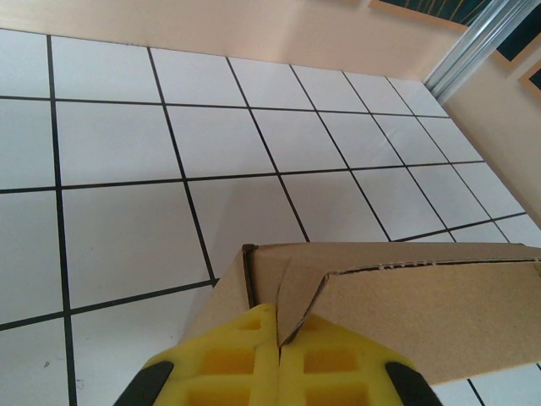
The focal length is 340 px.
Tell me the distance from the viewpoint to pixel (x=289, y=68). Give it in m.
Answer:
0.484 meters
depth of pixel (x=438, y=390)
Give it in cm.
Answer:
27.9 centimeters
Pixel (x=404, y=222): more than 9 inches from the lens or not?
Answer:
Yes
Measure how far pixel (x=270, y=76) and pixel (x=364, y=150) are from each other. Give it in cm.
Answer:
16.2 centimeters
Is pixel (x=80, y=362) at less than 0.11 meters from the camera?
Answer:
No
